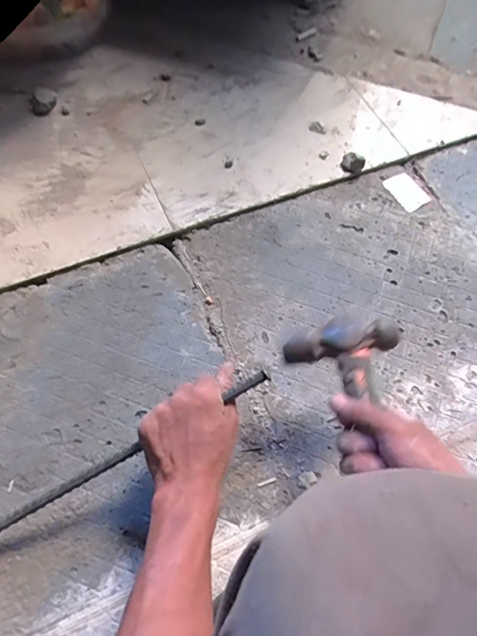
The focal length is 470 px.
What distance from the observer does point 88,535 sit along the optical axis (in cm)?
48.5

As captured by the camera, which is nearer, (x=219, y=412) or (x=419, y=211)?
(x=219, y=412)

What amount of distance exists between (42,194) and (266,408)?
443 millimetres

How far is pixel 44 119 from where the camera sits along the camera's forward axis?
74.7 centimetres

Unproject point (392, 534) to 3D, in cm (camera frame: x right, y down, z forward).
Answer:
(3.7, 5.2, 11.3)

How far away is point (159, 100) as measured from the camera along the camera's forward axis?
0.775 metres

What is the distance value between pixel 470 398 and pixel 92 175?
1.954 feet

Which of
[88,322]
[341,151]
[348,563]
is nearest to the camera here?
[348,563]

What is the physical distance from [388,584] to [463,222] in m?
0.691

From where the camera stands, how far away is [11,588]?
18.16 inches

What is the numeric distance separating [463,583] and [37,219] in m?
0.675

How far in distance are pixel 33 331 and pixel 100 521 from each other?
0.806ft

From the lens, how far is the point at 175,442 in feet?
1.403

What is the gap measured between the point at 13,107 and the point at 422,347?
2.356 ft

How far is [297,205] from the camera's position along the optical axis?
695 mm

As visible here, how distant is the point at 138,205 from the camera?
67.2 centimetres

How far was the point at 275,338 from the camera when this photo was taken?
59.3cm

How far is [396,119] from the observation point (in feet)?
2.528

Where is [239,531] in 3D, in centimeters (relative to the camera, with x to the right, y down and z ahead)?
(0.1, 22.3, 49.0)

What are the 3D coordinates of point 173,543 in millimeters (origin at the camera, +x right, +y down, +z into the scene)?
(-49, 171, 356)

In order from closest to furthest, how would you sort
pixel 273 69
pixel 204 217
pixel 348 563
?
pixel 348 563
pixel 204 217
pixel 273 69

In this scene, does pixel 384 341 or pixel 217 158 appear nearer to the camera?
pixel 384 341

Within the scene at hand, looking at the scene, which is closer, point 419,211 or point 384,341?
point 384,341
